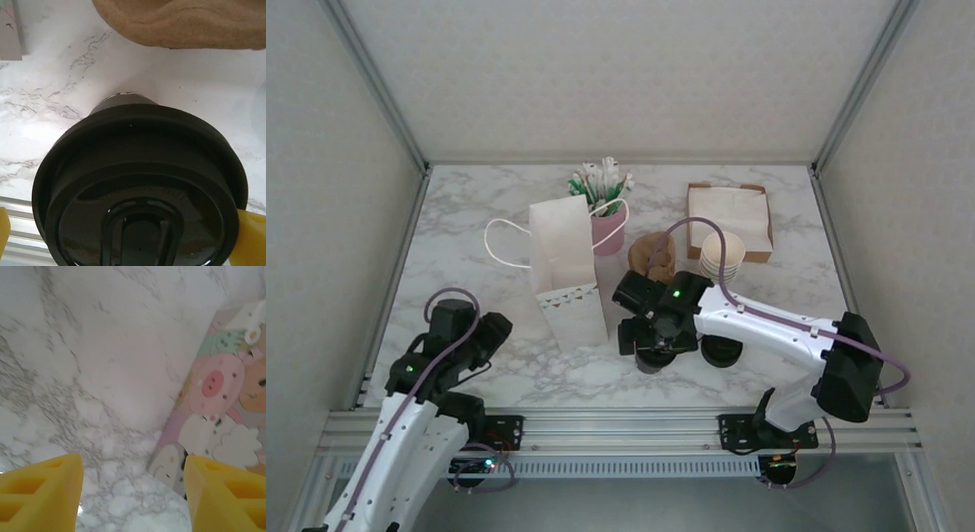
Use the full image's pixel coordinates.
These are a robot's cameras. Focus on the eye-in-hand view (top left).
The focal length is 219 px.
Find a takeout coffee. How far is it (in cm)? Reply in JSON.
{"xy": [141, 189], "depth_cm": 7.1}
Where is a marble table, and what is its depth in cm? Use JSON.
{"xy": [3, 111], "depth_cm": 20.5}
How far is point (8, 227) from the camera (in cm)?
9.3
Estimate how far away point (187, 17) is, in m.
0.080
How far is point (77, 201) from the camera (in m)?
0.075
